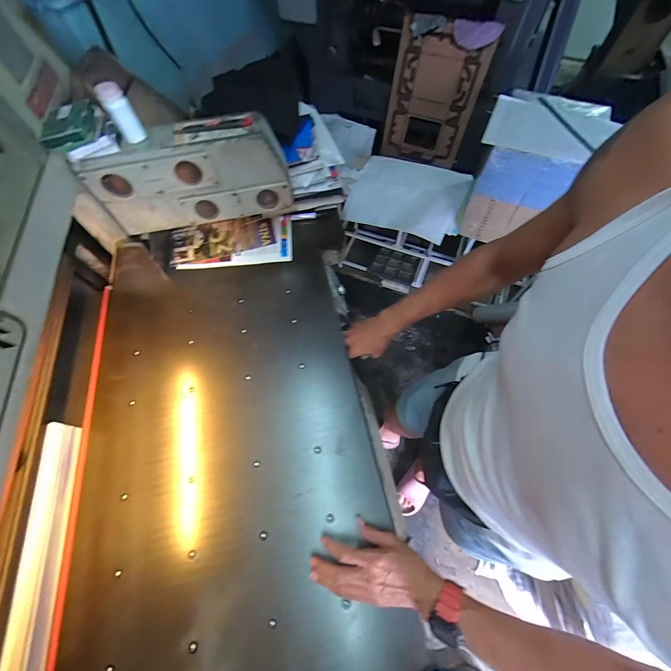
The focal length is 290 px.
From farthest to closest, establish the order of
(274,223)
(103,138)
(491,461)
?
1. (274,223)
2. (103,138)
3. (491,461)

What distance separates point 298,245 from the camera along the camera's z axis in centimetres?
77.8

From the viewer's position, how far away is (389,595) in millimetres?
415

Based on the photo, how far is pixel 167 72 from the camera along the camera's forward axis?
4.310 feet

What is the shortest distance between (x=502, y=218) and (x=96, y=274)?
136.0cm

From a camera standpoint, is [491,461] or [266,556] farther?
[266,556]

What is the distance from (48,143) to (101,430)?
518mm

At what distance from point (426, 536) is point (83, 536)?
1.209m

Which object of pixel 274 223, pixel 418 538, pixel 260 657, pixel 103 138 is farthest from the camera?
pixel 418 538

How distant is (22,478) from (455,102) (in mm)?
2030

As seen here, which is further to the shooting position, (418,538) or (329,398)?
(418,538)

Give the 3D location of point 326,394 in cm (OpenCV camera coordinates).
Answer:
(-1.9, 12.3, 61.2)

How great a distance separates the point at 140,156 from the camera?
1.758 feet

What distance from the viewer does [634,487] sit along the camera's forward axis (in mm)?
173

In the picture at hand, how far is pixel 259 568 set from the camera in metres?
0.484

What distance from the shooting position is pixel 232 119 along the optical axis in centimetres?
57.4

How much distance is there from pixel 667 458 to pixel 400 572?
38.4 centimetres

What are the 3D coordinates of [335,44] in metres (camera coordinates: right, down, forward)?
(0.001, -1.530, 1.541)

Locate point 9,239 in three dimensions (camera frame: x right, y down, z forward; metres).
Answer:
(-0.340, -0.101, 0.306)

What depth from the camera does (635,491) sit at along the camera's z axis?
0.173 m

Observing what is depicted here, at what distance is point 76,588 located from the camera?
1.562 feet

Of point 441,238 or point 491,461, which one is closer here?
point 491,461

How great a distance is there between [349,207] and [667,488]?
1.327 meters
